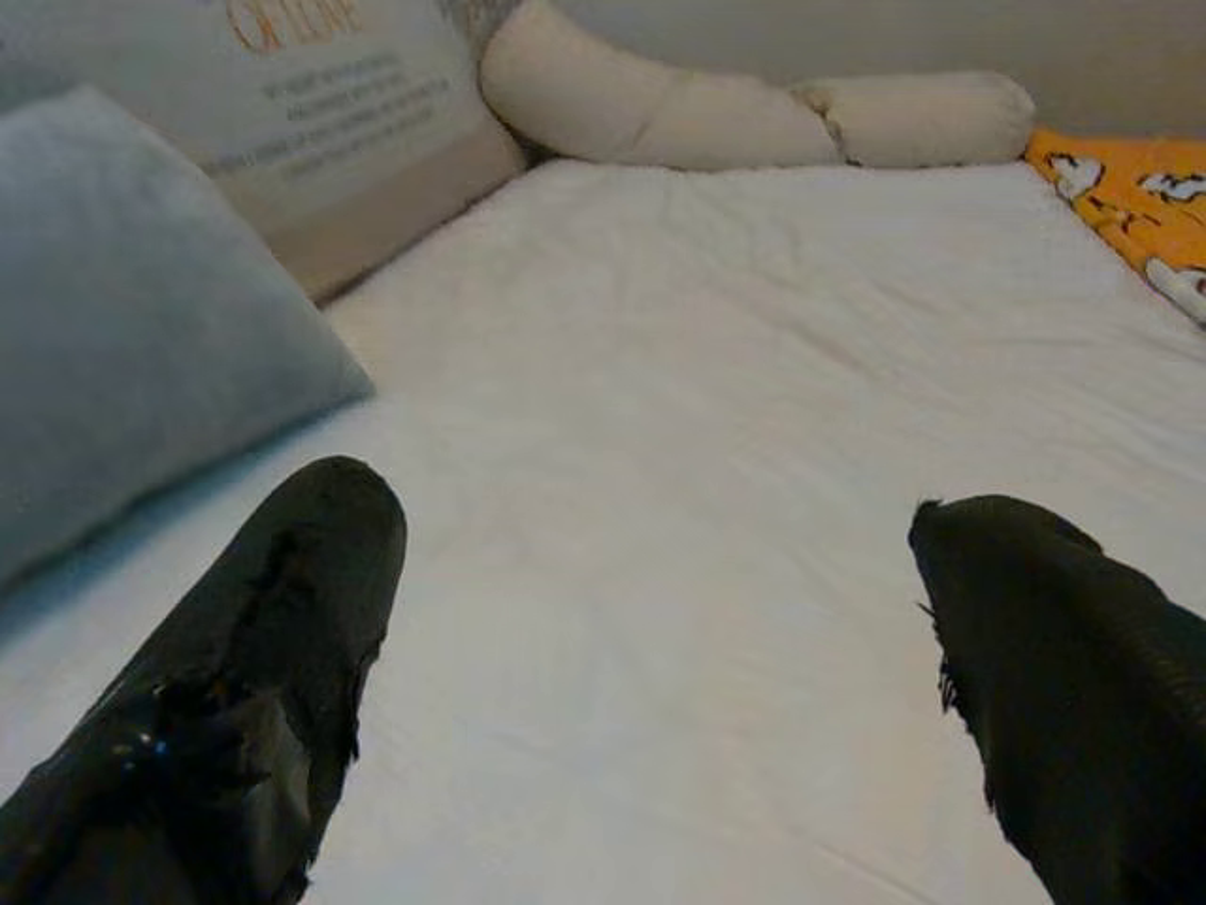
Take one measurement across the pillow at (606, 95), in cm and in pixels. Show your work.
Real span ≈ 44.4 cm
Edge pixels: (487, 51), (791, 165)
Apparent span = sqrt((791 - 487)^2 + (165 - 51)^2) = 325 px
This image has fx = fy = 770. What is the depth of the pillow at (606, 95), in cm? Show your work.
Distance = focal length * real span / apparent span = 770 * 44.4 / 325 = 105.2 cm
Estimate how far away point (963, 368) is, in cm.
55.6
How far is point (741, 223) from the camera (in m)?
0.848
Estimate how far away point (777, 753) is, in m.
0.299
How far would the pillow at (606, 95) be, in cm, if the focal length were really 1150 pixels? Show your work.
Distance = focal length * real span / apparent span = 1150 * 44.4 / 325 = 157.1 cm
